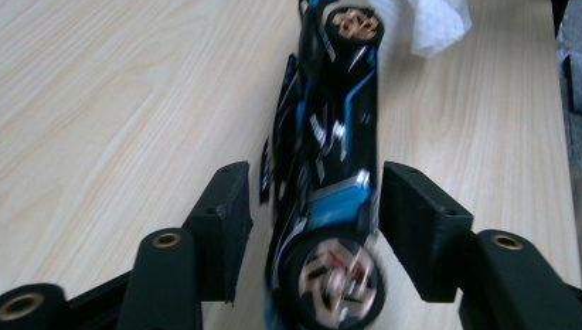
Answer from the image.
The counter at x=116, y=101 or the point at x=511, y=197: which one is farther away from the camera?
A. the point at x=511, y=197
B. the counter at x=116, y=101
Answer:
B
Estimate the depth separation of the point at x=208, y=47 relative to the point at x=317, y=276.
A. 52.5 cm
B. 12.4 cm
C. 25.6 cm
D. 6.1 cm
Answer:
B
Checking: how far is the point at x=456, y=258 from my camera right now?
A. 6.7 cm
B. 2.6 cm
C. 1.6 cm
D. 4.1 cm
Answer:
A
Depth order question: does the point at x=77, y=153 come after the point at x=336, y=84 going away from the camera?
A. No
B. Yes
Answer:
B
